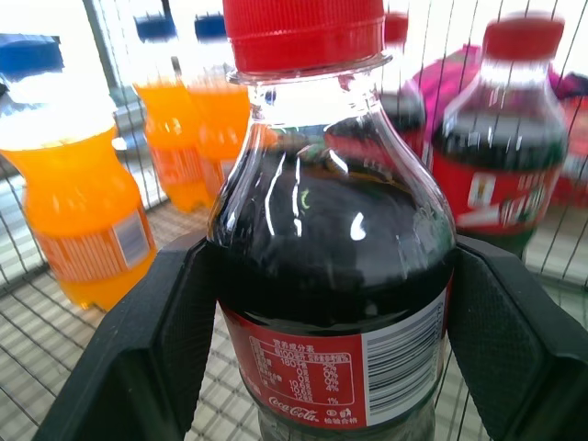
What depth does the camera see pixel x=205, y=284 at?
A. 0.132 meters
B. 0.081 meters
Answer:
B. 0.081 meters
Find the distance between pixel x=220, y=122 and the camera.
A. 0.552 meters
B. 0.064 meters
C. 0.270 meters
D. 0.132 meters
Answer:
C. 0.270 meters
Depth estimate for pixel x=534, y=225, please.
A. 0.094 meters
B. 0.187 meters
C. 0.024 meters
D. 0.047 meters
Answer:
B. 0.187 meters
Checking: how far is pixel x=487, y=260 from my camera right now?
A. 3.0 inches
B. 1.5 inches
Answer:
A. 3.0 inches
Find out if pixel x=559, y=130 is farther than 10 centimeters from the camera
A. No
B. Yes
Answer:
B. Yes
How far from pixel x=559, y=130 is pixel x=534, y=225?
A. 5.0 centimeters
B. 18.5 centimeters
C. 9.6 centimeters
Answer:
A. 5.0 centimeters
